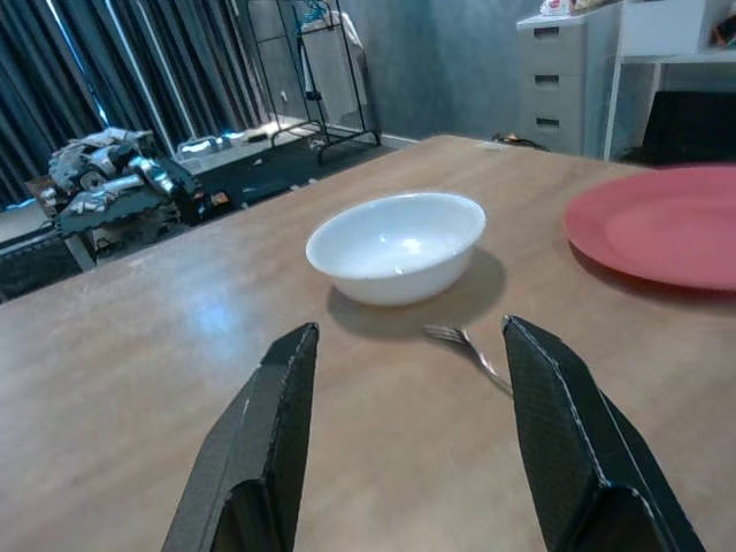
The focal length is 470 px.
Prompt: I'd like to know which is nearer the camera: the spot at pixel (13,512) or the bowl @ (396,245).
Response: Looking at the spot at pixel (13,512) and the bowl @ (396,245), what sits nearer the lens is the spot at pixel (13,512).

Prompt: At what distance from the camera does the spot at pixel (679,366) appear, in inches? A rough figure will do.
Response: The distance from the camera to the spot at pixel (679,366) is 10 in.

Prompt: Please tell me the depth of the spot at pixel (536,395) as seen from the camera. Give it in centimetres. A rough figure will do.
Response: The spot at pixel (536,395) is at a depth of 9 cm.

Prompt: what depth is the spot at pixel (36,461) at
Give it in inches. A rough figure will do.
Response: The z-distance from the camera to the spot at pixel (36,461) is 12 in.

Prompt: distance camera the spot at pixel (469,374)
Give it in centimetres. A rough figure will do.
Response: In camera coordinates, the spot at pixel (469,374) has a depth of 28 cm.

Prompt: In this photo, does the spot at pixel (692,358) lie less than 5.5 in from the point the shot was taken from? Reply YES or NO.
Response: NO

